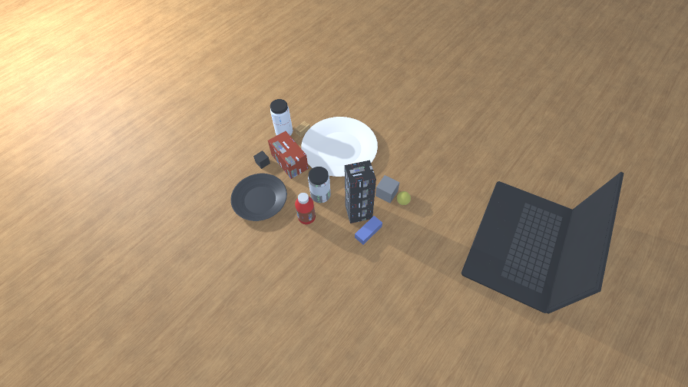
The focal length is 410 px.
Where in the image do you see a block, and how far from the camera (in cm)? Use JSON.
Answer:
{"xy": [387, 189], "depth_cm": 122.9}

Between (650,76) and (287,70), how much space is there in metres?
1.39

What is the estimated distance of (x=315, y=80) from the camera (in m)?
1.56

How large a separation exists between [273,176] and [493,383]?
842mm

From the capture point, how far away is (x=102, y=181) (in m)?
1.32

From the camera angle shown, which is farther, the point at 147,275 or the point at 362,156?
the point at 362,156

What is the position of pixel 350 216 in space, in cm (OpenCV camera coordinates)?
(1.9, 6.9, 119.2)

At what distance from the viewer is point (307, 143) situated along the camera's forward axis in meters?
1.37

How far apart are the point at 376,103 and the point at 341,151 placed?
10.27 inches

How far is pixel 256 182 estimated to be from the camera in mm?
1300

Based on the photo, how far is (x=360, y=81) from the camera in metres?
1.56

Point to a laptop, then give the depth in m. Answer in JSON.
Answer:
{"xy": [544, 246], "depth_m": 1.165}

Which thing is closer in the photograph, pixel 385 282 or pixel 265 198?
pixel 385 282

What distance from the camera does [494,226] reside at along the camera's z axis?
120.1cm

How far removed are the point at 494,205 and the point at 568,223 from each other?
217 mm

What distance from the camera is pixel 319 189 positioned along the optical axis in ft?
3.92

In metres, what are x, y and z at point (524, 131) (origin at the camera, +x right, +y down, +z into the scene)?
(0.626, -0.215, 1.410)

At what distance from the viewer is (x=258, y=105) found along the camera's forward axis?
1.50 metres

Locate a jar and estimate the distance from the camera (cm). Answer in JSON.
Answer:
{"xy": [319, 184], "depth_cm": 117.9}

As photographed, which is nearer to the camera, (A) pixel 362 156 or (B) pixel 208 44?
(A) pixel 362 156
